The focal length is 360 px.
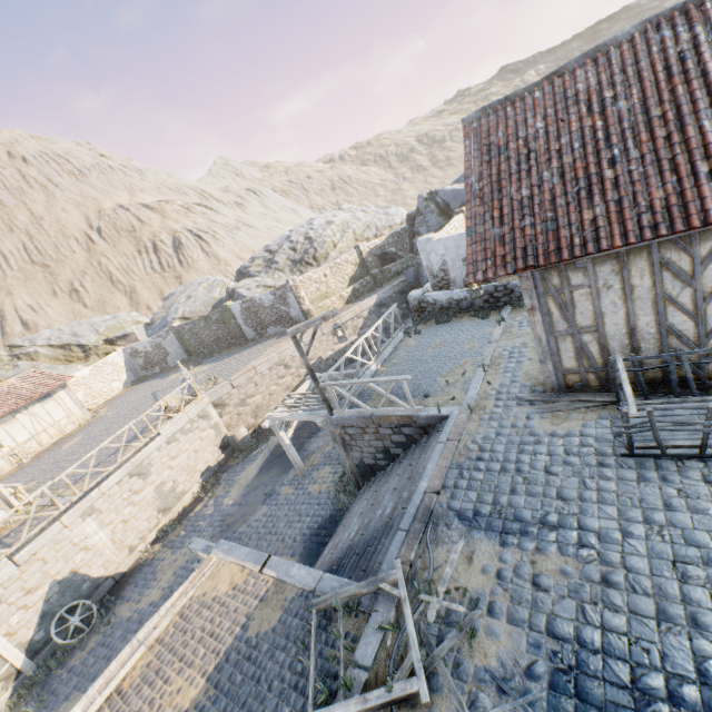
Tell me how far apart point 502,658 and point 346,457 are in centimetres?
793

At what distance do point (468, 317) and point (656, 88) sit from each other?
8.33 meters

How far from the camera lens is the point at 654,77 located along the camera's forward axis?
6.14 m

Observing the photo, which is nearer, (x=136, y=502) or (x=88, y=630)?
(x=88, y=630)

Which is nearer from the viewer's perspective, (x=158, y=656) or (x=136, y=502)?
(x=158, y=656)

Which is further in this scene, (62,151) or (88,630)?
(62,151)

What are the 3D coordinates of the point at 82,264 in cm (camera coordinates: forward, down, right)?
(5488, -1415, -4210)

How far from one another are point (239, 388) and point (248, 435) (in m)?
2.55

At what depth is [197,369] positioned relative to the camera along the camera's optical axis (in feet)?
82.9

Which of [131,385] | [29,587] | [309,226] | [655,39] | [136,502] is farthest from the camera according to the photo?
[309,226]

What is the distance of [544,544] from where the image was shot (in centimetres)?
505

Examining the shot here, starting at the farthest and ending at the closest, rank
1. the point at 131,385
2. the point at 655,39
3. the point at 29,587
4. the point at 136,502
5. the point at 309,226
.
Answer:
the point at 309,226
the point at 131,385
the point at 136,502
the point at 29,587
the point at 655,39

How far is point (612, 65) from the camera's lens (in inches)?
261

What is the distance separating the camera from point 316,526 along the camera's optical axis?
11.8m

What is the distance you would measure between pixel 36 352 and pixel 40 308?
2461 cm

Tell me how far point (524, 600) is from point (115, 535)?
1499 centimetres

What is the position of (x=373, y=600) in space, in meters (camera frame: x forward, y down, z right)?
(5.32, 3.65, 0.26)

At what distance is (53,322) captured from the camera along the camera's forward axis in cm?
4750

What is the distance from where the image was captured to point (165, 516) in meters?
15.4

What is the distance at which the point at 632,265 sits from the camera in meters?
5.98

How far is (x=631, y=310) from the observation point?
247 inches

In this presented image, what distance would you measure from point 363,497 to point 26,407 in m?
23.4

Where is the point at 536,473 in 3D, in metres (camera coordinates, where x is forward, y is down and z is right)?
(6.16, 2.03, 3.13)
